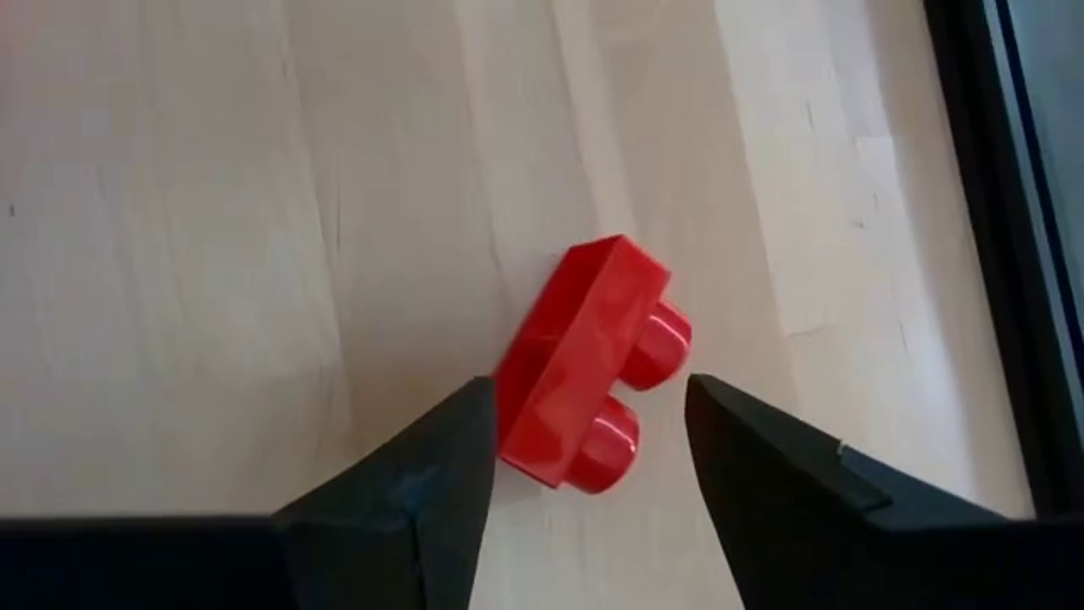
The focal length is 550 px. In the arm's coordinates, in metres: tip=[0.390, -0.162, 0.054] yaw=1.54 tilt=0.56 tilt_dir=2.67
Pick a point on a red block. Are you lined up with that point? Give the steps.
Red block: at (603, 332)
Spot straight below the gripper: (546, 397)
Offset right in the image ~ 0.015 m
Offset up in the image ~ 0.016 m
Image right, in the arm's axes = (cos(yaw), sin(yaw)) = (cos(1.54), sin(1.54)) = (0.031, 1.000)
Image up, in the arm's axes = (-sin(yaw), cos(yaw)) = (-1.000, 0.031)
Move = offset right * image right + offset up * image up = 0.015 * (0.031, 1.000) + 0.016 * (-1.000, 0.031) = (-0.016, 0.015) m
New position = tip + move = (0.390, -0.162) + (-0.016, 0.015) = (0.374, -0.147) m
Distance to move = sqrt((-0.016)**2 + 0.015**2) = 0.022 m
Lined up (within 0.02 m)? 0.022 >= 0.02, so no
